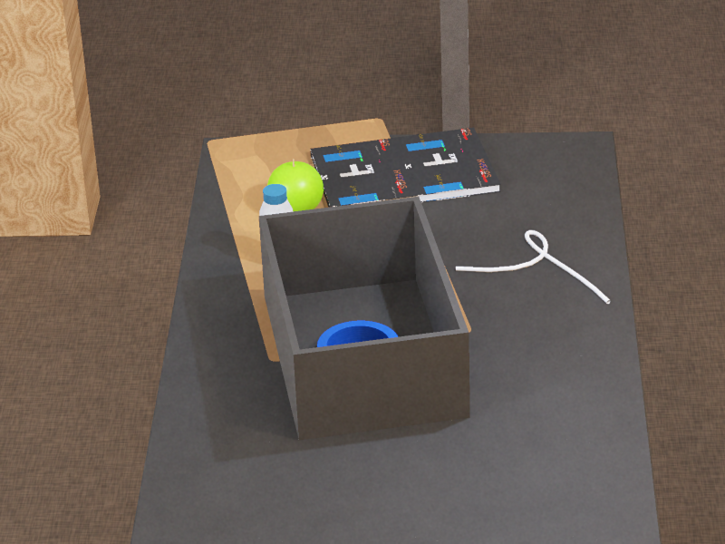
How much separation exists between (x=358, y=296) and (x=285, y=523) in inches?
17.41

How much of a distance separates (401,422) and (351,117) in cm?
220.2

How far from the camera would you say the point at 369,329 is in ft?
9.062

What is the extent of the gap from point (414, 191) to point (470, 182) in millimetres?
78

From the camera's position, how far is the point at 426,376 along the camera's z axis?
8.542ft

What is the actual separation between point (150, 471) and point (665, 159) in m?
2.222

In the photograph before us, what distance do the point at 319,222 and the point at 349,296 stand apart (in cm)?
10.8

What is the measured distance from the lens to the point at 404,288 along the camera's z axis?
9.411ft

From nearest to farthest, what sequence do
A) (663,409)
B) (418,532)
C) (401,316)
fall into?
(418,532) < (401,316) < (663,409)

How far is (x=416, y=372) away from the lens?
259.8 centimetres

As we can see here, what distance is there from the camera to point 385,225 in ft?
9.293

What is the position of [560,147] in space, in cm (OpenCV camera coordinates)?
(27.2, -17.1, 315.2)

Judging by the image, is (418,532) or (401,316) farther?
(401,316)

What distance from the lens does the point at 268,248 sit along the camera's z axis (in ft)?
8.991

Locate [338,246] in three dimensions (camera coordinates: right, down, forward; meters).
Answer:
(-0.030, -0.032, 2.837)

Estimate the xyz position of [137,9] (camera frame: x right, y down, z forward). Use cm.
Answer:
(-51.4, -59.9, 523.2)

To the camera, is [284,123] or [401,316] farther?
[284,123]

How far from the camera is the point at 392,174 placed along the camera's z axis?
308.4cm

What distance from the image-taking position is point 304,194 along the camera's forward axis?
2.987 metres

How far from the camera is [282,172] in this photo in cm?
299.6

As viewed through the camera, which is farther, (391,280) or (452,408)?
(391,280)

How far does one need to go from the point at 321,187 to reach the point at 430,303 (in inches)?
11.91

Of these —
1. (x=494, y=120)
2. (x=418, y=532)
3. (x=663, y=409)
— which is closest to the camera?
(x=418, y=532)
